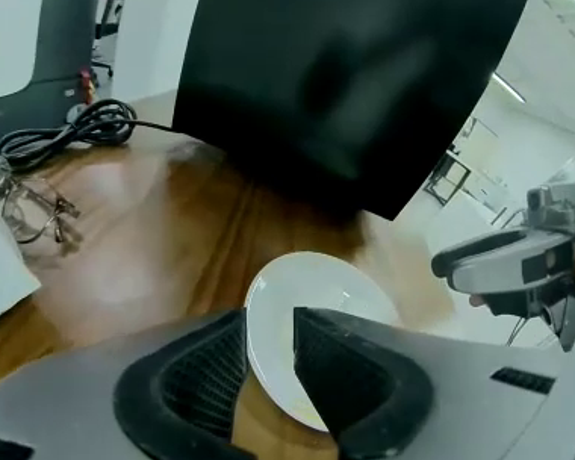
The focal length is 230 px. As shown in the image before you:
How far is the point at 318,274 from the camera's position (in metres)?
0.241

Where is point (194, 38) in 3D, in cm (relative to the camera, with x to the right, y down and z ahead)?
(-11.7, -24.1, 21.5)

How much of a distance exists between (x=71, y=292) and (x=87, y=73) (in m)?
1.522

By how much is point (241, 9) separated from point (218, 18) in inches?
1.21

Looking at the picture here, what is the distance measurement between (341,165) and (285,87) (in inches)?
5.12

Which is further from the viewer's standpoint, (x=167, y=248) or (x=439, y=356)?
(x=167, y=248)

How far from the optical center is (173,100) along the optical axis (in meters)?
0.433

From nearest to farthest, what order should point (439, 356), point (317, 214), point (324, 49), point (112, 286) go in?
point (439, 356), point (112, 286), point (324, 49), point (317, 214)

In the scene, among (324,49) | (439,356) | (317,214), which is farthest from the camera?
(317,214)

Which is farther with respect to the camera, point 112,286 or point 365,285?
point 365,285

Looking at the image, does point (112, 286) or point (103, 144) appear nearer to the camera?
point (112, 286)

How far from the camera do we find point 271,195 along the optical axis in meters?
0.328

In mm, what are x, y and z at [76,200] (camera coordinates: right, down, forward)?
(-216, -24, 180)

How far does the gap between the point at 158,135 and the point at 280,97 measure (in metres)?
0.213

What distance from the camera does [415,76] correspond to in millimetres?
221

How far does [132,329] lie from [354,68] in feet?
1.107

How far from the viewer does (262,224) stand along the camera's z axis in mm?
278

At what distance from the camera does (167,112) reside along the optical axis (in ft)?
1.245

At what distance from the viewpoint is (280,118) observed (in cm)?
27.7

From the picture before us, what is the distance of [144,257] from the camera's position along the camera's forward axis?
7.22 inches

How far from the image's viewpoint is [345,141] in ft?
0.930

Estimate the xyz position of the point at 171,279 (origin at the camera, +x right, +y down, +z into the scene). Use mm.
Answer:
(-98, 44, 183)

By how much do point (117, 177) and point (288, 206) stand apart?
0.752 ft
